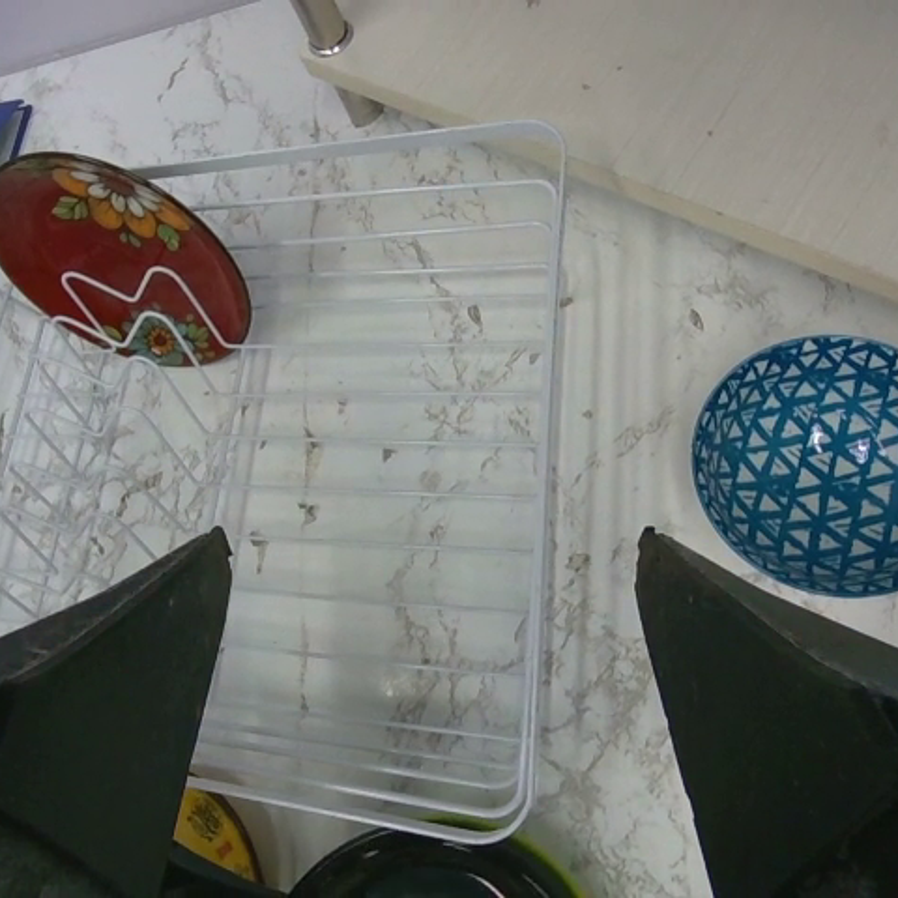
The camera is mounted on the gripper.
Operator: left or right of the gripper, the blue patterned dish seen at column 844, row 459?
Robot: Right.
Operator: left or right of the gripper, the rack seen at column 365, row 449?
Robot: Left.
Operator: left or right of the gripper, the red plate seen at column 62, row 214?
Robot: Left.
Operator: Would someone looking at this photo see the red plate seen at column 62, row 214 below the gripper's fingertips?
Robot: No.
